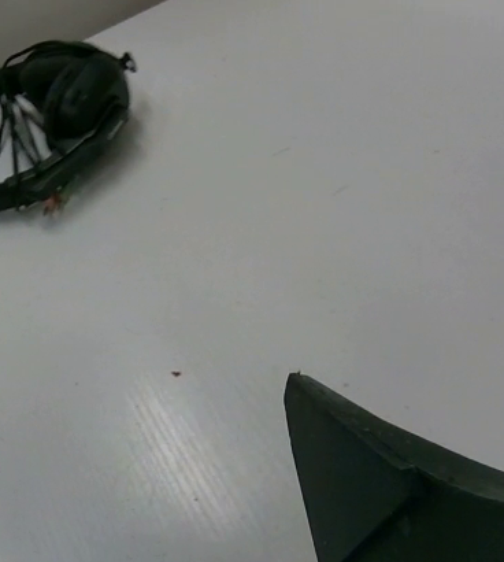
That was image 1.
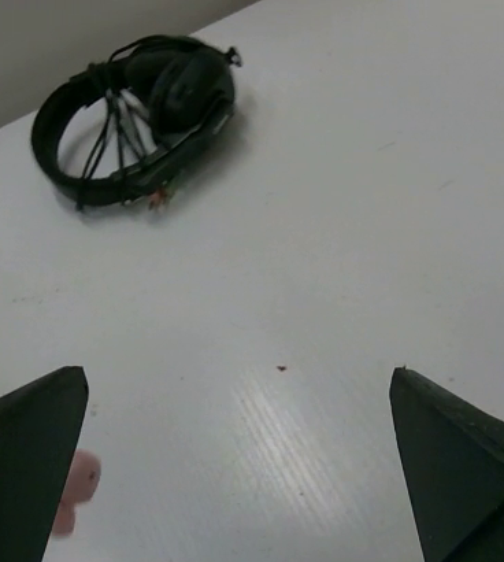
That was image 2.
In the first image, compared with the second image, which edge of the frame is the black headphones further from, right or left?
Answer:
right
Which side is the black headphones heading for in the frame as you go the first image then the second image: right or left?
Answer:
right
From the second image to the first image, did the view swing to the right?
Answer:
yes
